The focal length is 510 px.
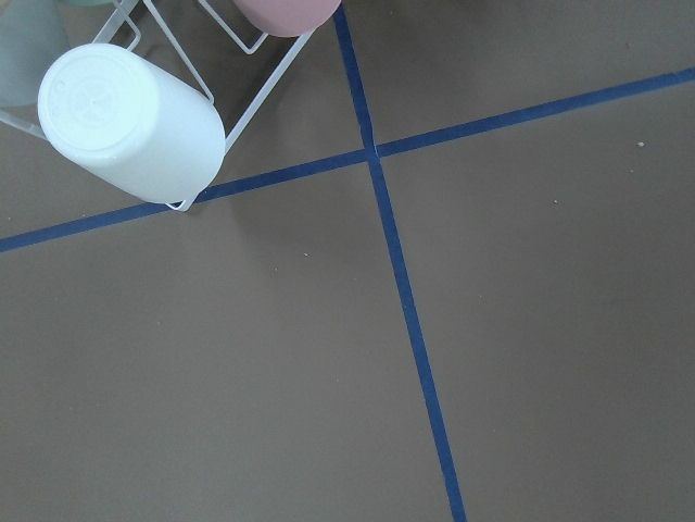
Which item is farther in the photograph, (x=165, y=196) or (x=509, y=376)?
(x=509, y=376)

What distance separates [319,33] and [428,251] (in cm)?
18.9

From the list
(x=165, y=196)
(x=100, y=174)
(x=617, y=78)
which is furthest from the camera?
(x=617, y=78)

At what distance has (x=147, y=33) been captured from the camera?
0.398 m

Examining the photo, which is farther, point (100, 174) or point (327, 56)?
point (327, 56)

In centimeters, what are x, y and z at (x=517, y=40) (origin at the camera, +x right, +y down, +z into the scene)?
(12.9, -17.0, 38.5)

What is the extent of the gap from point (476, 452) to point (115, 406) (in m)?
0.284

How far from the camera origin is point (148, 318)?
399mm

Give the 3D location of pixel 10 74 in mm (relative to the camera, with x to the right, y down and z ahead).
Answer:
(-193, -108, 286)

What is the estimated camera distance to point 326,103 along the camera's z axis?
392mm

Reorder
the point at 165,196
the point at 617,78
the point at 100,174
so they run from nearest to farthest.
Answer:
the point at 100,174
the point at 165,196
the point at 617,78

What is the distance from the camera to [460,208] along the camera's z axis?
0.388m

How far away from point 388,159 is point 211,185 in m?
0.140

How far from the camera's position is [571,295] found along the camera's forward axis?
1.259ft

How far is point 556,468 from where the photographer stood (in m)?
0.384

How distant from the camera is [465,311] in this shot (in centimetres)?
38.7

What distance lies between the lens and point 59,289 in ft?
1.319

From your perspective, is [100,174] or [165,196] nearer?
[100,174]

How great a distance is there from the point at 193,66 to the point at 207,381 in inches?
9.71

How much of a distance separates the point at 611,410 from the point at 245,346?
28.4cm

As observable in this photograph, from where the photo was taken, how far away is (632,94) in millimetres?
381

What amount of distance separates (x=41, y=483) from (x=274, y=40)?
39.7cm

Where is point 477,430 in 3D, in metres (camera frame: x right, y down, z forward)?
(0.099, 0.127, 0.387)
